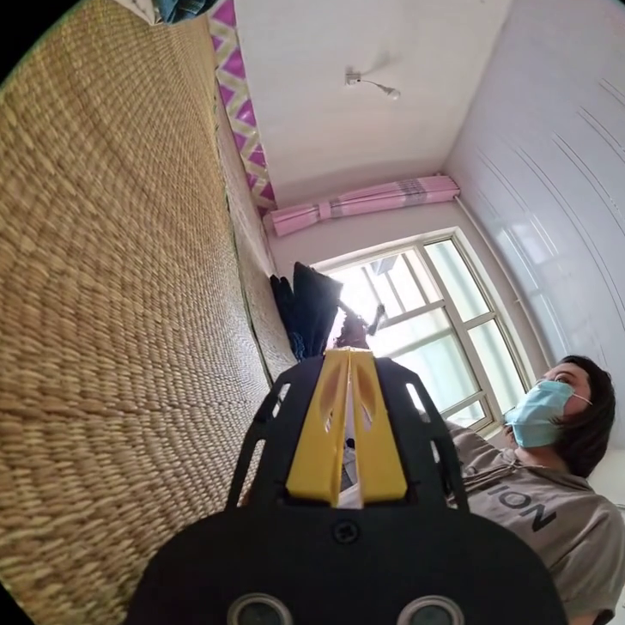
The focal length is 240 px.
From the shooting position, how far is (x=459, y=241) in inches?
101.26

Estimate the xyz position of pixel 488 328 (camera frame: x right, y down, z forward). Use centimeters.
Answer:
(197.7, 12.9, 226.8)

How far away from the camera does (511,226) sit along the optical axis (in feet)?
6.433

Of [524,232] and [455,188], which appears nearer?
[524,232]

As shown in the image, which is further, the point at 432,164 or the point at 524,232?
the point at 432,164

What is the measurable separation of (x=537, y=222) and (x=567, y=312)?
94.4cm

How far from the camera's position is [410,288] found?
2.532 metres

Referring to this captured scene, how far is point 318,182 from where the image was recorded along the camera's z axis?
8.347 feet

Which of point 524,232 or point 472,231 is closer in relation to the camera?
point 524,232

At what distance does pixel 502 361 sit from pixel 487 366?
23.6 cm

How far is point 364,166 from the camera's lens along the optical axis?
249.2cm

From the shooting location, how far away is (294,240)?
8.439 feet

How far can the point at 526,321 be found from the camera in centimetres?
202.6

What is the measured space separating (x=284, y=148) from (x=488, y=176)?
2174 mm

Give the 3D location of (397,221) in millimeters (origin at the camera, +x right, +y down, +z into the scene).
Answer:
(948, -1081, 2596)

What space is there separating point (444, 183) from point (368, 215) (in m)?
1.137

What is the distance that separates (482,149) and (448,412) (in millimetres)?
2921

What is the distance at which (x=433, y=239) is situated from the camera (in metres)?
2.619

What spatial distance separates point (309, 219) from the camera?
2.528 meters

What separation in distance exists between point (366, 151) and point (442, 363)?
7.970ft

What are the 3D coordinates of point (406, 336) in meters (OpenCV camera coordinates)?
(0.971, 0.232, 2.366)
